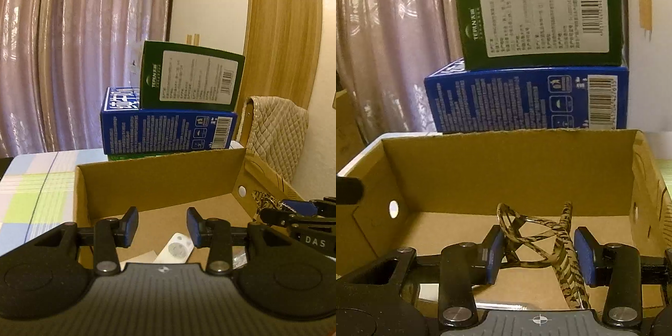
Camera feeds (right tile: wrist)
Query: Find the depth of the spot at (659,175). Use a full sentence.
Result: The camera is separated from the spot at (659,175) by 21 centimetres.
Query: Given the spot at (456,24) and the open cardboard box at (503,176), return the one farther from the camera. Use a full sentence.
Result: Seen from the camera, of the spot at (456,24) and the open cardboard box at (503,176) the further one is the spot at (456,24).
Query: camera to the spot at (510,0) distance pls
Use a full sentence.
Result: The spot at (510,0) has a depth from the camera of 29 centimetres.
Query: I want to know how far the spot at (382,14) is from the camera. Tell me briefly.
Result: The depth of the spot at (382,14) is 133 centimetres.
